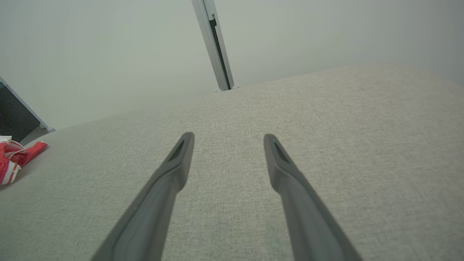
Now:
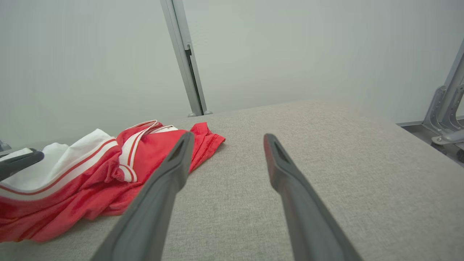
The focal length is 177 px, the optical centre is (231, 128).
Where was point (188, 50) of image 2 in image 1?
[213, 20]
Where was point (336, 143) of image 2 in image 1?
[396, 110]
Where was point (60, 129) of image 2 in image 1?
[96, 111]
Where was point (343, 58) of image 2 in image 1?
[392, 16]
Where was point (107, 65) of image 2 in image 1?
[133, 44]
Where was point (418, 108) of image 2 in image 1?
out of view
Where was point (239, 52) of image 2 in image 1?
[268, 17]
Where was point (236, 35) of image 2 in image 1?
out of view
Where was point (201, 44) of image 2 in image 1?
[227, 12]
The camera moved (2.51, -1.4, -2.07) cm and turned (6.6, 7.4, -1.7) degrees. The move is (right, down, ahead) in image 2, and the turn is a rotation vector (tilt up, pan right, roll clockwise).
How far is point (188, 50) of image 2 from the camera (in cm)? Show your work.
In image 1: (213, 20)
Lens distortion: small
Corrected for the turn = (213, 20) rotated by (-6.6, -7.4, 1.7) degrees = (194, 44)
Disparity in x = 194 - 188 = 6 px, too small to triangulate
Depth ≈ 63.0 cm
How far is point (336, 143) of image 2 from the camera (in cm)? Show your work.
In image 1: (396, 110)
Lens distortion: too large to triangulate
Depth ≈ 27.8 cm
